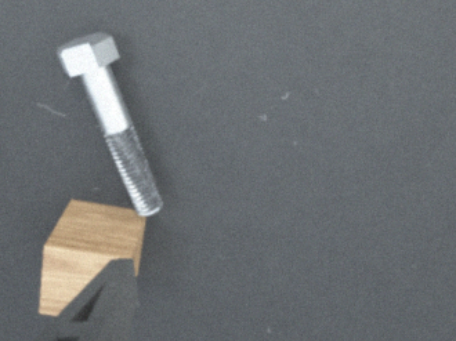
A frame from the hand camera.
Taken left-right from the claw, the bolt is located 10 centimetres to the left.
The forward offset of the bolt from the gripper's fingertips along the tool axis is 23 centimetres.
The horizontal offset in the image from the tool tip to the cube is 12 centimetres to the left.
From the fingertips, the distance to the point at (336, 314) comes to 37 centimetres.
Depth-wise, along the approach, the cube lies in front of the fingers by 20 centimetres.
